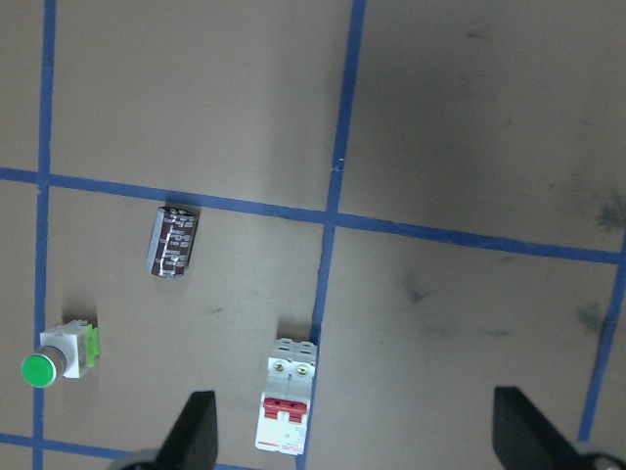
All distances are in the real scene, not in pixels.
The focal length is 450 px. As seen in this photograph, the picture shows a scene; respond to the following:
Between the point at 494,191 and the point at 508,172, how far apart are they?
1.7cm

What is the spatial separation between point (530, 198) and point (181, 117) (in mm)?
281

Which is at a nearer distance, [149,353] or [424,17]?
[424,17]

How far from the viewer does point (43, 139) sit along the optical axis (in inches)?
14.10

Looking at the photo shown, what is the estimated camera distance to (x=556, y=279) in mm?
364

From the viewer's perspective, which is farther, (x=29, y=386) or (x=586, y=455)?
(x=29, y=386)

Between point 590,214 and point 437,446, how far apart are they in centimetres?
22.9

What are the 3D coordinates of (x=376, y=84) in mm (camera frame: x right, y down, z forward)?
(45, -114, 346)

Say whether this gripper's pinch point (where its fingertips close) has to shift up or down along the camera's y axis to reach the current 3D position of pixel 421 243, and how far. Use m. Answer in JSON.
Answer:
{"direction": "up", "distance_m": 0.051}

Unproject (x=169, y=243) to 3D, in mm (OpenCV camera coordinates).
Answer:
(-114, 7, 351)

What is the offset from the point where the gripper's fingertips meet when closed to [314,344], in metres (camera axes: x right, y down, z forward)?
(-0.014, 0.033, 0.218)

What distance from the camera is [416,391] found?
0.38m

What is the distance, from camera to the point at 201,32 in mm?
343

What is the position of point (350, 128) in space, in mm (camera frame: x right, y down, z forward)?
(26, -82, 351)

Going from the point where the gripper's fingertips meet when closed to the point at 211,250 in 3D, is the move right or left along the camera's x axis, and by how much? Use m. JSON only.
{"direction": "left", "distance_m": 0.098}

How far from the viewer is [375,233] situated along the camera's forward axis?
0.36 m

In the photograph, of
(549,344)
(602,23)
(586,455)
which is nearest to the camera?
(586,455)

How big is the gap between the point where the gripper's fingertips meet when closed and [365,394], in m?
0.24

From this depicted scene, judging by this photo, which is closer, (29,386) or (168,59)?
(168,59)

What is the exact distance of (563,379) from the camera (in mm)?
377

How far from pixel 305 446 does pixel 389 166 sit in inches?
9.83

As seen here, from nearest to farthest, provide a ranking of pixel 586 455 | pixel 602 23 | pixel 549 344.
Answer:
pixel 586 455 < pixel 602 23 < pixel 549 344

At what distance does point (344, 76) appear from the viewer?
1.133 feet

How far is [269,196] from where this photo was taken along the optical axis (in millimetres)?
360

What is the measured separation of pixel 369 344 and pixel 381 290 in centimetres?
4.7

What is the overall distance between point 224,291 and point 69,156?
0.16 metres

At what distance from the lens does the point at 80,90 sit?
352 millimetres
